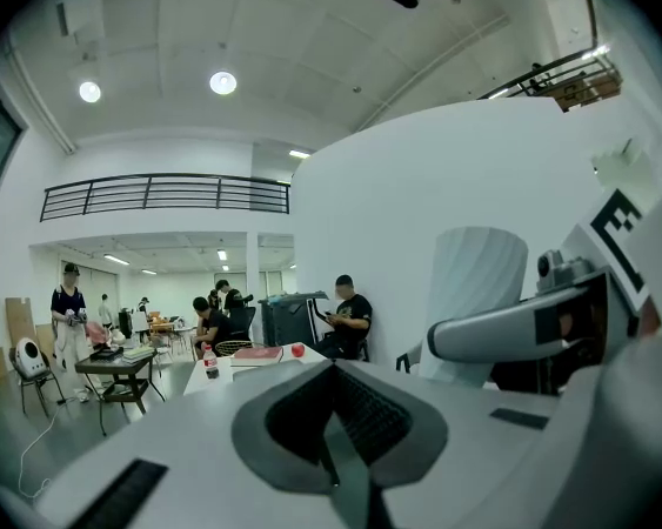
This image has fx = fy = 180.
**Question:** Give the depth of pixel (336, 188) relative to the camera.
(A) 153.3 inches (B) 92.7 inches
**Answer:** (B) 92.7 inches

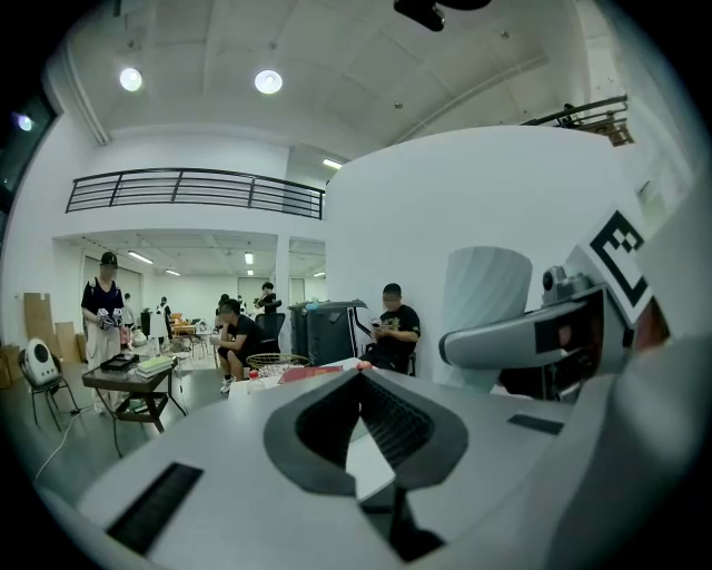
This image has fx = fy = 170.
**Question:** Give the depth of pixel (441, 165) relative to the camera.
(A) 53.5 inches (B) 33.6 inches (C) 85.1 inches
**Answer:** (A) 53.5 inches

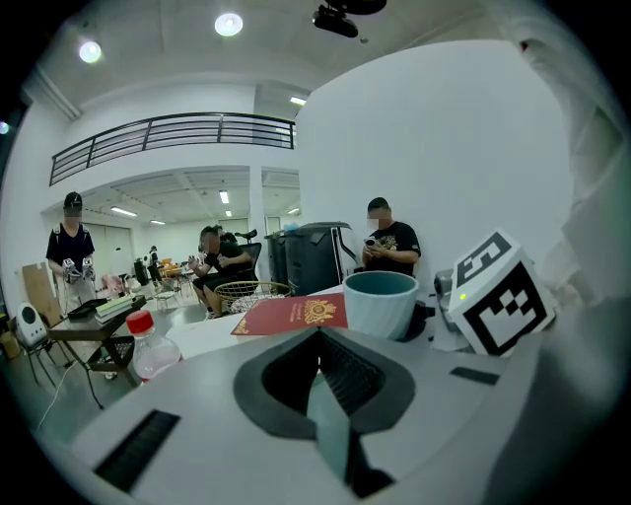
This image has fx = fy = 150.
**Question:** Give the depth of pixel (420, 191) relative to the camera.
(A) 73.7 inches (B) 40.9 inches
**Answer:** (B) 40.9 inches

